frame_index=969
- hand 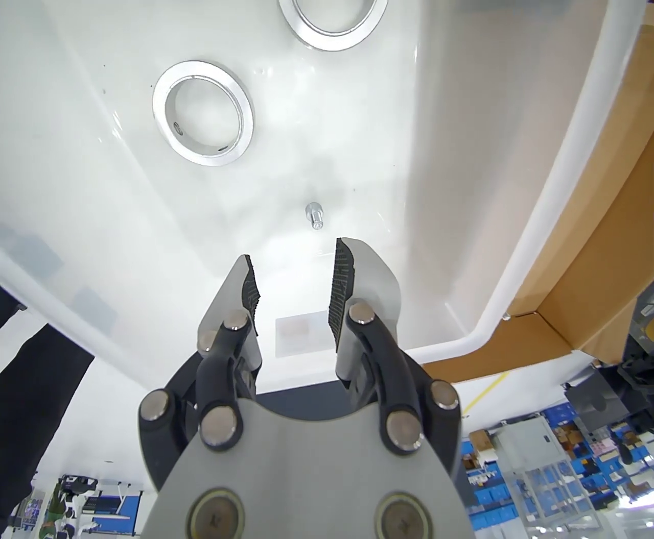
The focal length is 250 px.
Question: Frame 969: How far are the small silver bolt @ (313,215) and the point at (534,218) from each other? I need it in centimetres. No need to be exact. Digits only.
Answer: 12

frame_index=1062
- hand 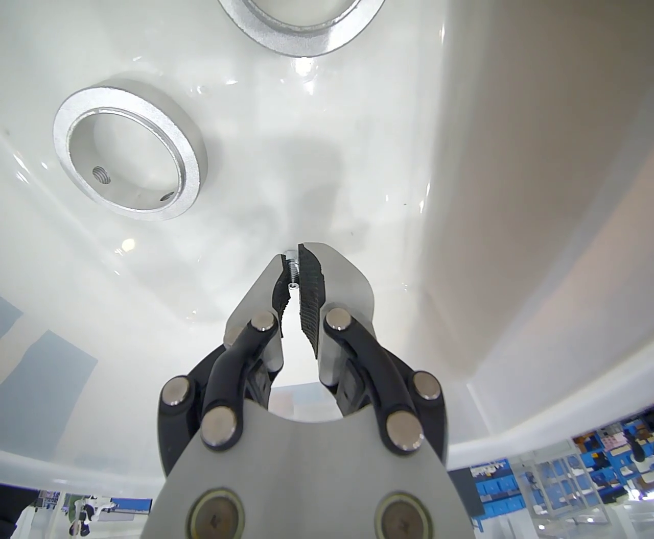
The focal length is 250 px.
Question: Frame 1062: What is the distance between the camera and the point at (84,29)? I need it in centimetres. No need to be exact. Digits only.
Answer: 7

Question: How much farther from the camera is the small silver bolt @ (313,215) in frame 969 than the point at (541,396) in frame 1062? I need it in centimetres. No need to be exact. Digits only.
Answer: 10

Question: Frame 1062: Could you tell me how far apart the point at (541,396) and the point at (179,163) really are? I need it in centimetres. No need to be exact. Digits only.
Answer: 15

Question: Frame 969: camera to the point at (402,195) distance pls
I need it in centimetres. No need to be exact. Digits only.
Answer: 18

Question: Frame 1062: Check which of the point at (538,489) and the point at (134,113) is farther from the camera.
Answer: point at (538,489)

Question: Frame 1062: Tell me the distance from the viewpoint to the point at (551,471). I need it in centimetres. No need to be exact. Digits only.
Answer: 386

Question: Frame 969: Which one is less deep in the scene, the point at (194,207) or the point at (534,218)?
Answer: point at (534,218)

